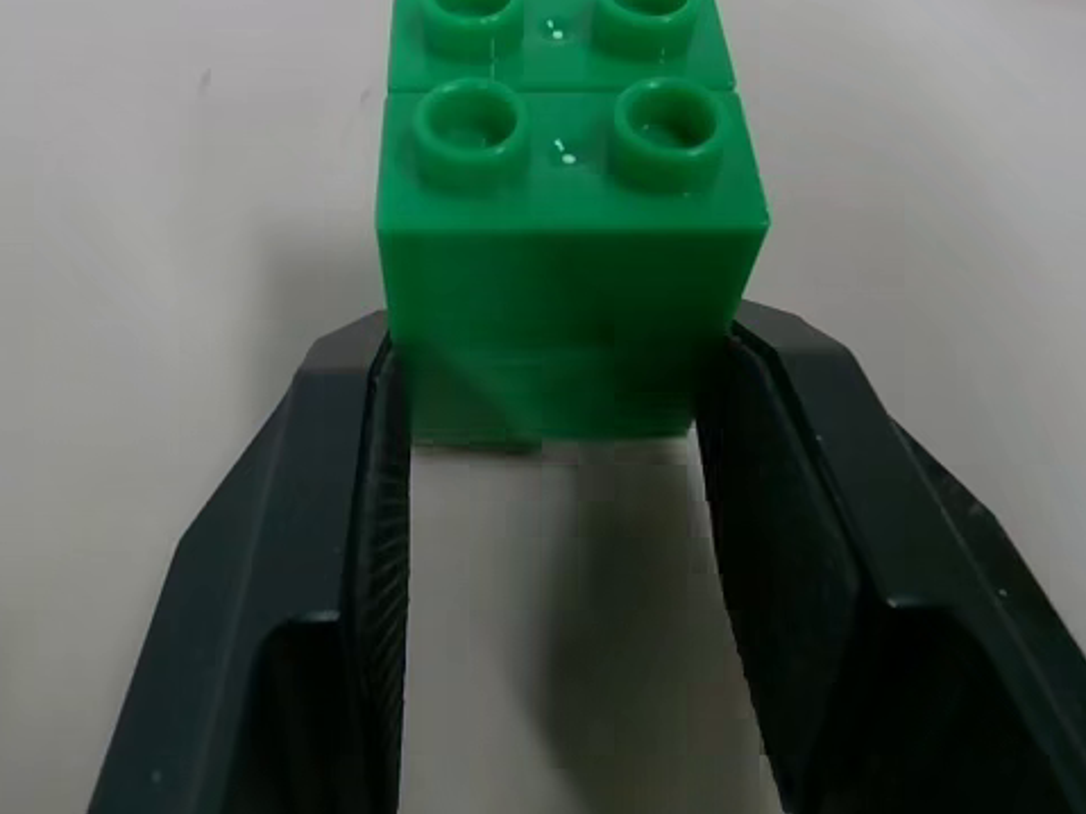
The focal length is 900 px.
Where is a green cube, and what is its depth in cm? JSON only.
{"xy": [561, 216], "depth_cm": 7.7}
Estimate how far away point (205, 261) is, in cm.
12.4
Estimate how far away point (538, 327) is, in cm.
8.5
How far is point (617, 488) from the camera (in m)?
0.10
